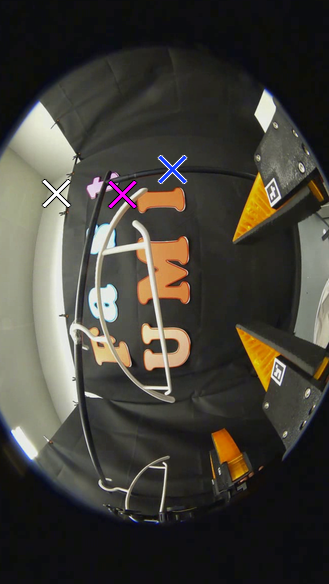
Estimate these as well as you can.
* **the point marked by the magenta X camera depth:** 84.2 centimeters
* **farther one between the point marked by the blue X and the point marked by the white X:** the point marked by the white X
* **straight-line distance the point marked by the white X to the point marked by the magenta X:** 136.5 centimeters
